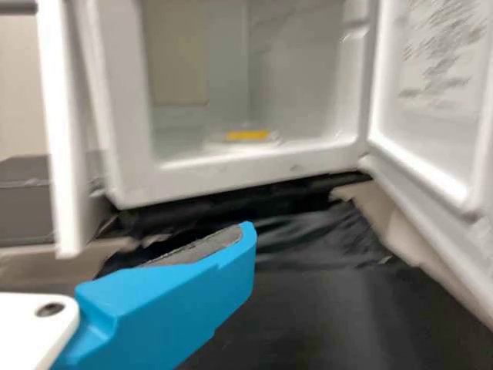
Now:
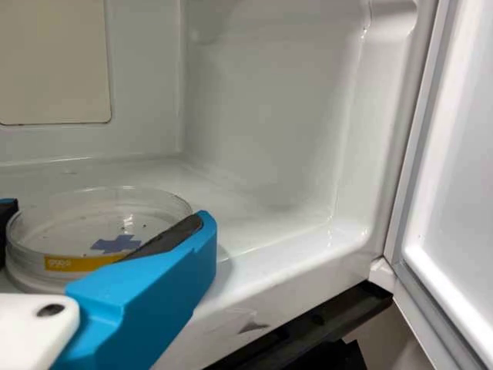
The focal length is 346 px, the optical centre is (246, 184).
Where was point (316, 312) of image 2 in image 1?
[329, 176]
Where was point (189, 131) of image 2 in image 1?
[253, 108]
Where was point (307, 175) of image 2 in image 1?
[324, 115]
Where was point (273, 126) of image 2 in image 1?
[305, 92]
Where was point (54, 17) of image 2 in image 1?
[180, 44]
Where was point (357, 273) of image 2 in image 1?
[351, 162]
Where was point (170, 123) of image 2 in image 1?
[241, 104]
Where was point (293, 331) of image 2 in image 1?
[317, 181]
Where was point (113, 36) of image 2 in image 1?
[210, 53]
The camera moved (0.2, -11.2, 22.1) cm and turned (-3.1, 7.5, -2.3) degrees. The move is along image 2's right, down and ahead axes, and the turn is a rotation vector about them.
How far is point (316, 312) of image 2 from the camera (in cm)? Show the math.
Same point in image 1: (329, 176)
Lens distortion: small
Without the rotation = (329, 176) rotated by (3.1, -7.5, 2.3) degrees = (283, 160)
Parallax in y = 160 - 312 = -152 px
Pixels from centre = 160 - 184 = -24 px
Depth = (focal length * move down - pixels from centre * move ahead) / parallax = (346 * (-11.2) - (-24) * 22.1) / (-152) = (-3875.2 - (-530.4)) / (-152) = -3344.8 / (-152) = 22.0 cm
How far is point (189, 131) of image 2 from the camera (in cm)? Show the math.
Same point in image 1: (253, 108)
Lens distortion: small
Without the rotation = (253, 108) rotated by (3.1, -7.5, 2.3) degrees = (211, 87)
Parallax in y = 87 - 131 = -44 px
Pixels from centre = 87 - 184 = -97 px
Depth = (focal length * move down - pixels from centre * move ahead) / parallax = (346 * (-11.2) - (-97) * 22.1) / (-44) = (-3875.2 - (-2143.7)) / (-44) = -1731.5 / (-44) = 39.4 cm
